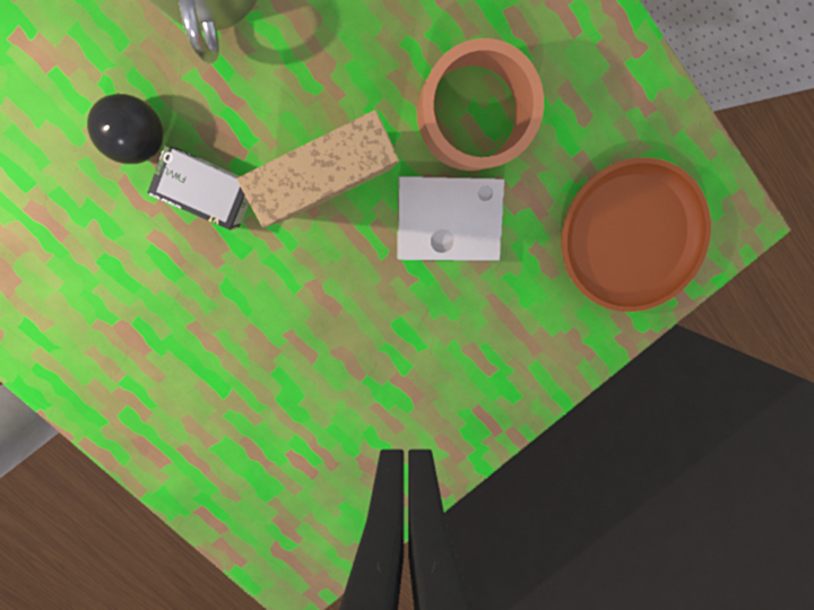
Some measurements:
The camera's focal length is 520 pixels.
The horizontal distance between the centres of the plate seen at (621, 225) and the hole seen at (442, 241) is 17.1 cm.
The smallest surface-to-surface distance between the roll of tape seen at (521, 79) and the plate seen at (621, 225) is 6.5 cm.
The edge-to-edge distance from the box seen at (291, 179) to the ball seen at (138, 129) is 8.5 cm.
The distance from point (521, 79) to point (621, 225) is 15.7 cm.
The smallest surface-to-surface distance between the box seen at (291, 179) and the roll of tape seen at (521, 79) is 3.5 cm.
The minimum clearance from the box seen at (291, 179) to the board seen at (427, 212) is 0.9 cm.
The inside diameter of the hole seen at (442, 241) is 2.0 cm.
